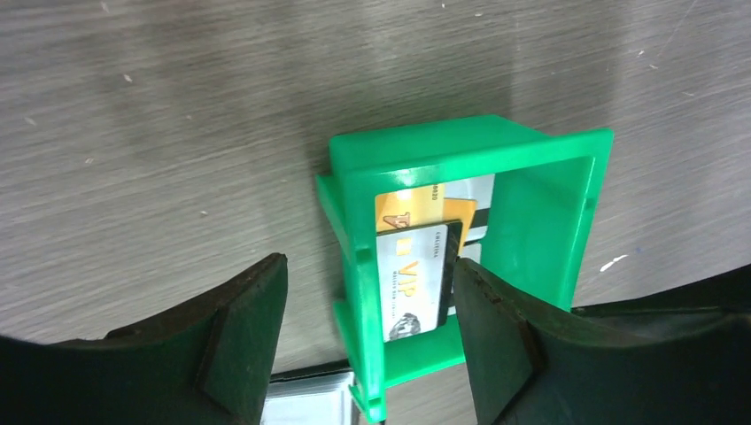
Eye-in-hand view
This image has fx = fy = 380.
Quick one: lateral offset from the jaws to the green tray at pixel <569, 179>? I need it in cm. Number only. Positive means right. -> +9.4
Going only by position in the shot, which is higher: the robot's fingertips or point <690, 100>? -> point <690, 100>
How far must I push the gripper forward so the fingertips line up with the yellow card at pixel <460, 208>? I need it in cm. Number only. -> 6.7
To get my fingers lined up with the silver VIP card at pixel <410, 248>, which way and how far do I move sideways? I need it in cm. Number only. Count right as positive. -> +2.3
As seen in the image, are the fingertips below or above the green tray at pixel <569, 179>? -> below
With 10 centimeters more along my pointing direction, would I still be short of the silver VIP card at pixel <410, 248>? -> no
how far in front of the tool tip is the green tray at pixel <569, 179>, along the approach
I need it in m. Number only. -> 0.046
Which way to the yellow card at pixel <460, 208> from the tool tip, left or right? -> right
